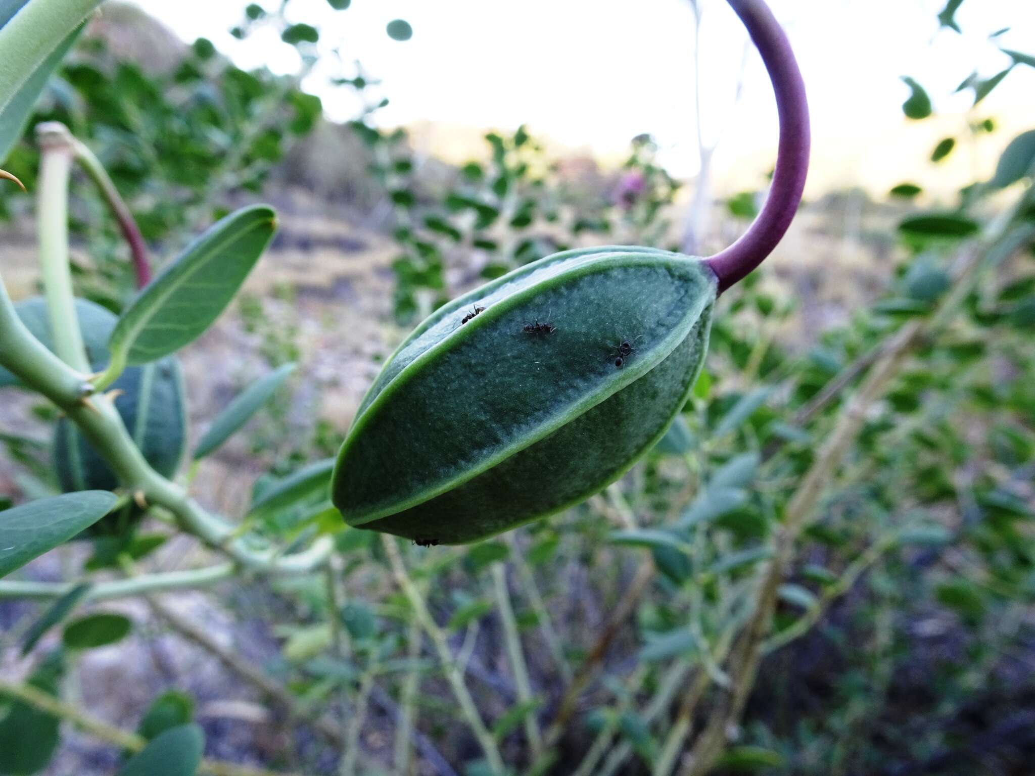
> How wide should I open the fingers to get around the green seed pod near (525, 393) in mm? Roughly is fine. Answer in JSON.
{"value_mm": 24}
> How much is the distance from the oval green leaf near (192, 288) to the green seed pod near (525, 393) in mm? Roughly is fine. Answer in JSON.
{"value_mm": 48}
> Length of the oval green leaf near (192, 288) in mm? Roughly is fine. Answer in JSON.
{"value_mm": 30}
